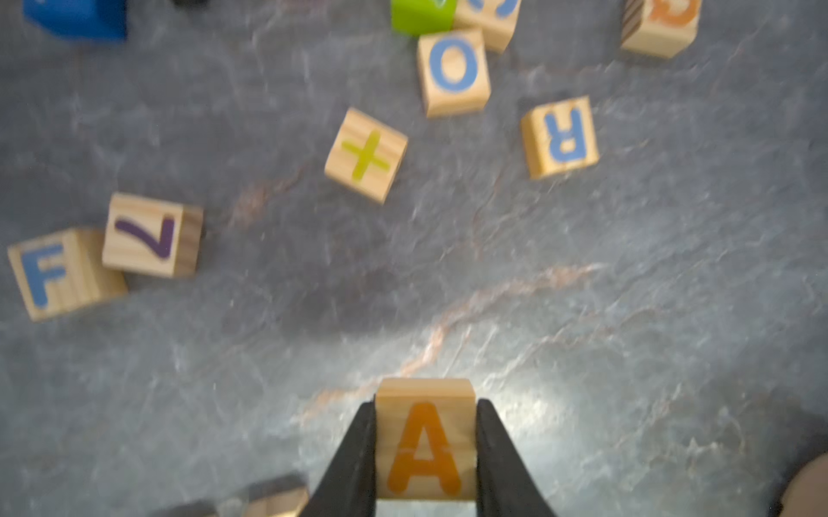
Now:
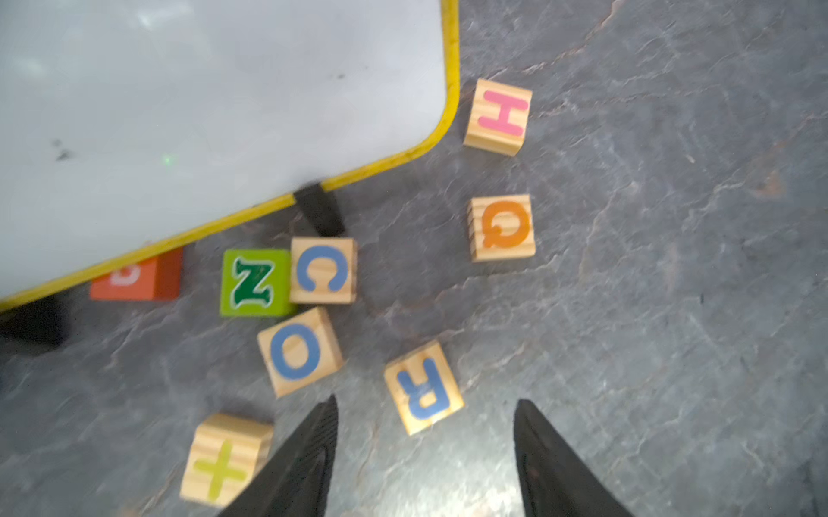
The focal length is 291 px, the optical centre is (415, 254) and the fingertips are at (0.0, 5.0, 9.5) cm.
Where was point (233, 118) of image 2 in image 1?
out of view
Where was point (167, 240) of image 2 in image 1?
out of view
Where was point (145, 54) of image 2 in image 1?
out of view
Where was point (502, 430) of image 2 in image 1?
[609, 210]
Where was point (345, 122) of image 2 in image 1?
out of view
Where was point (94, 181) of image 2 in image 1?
out of view
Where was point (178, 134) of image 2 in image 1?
out of view
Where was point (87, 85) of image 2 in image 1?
out of view
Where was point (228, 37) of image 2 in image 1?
out of view
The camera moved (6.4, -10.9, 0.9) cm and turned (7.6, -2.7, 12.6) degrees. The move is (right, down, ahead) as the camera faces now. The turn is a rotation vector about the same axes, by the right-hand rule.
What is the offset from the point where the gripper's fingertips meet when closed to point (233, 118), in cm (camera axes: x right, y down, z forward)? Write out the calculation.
In image 1: out of view, so can't triangulate
Depth by eye: about 10.7 cm
Right of the camera: about -6.7 cm
Down from the camera: about -4.7 cm
From the fingertips = (right, down, depth) - fingertips = (-6.7, -4.7, 10.7) - (0.0, 5.0, 9.5) = (-6.7, -9.7, 1.2) cm
Between the fingers? no
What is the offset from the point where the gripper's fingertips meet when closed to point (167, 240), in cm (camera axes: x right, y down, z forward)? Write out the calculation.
In image 1: out of view, so can't triangulate
Depth by eye: about 13.2 cm
Right of the camera = (x - centre x) * depth / focal length = (167 - 415) * 13.2 / 291 = -11.2 cm
Down from the camera = (y - centre y) * depth / focal length = (240 - 254) * 13.2 / 291 = -0.6 cm
From the fingertips = (right, down, depth) - fingertips = (-11.2, -0.6, 13.2) - (0.0, 5.0, 9.5) = (-11.2, -5.6, 3.7) cm
Between the fingers? no
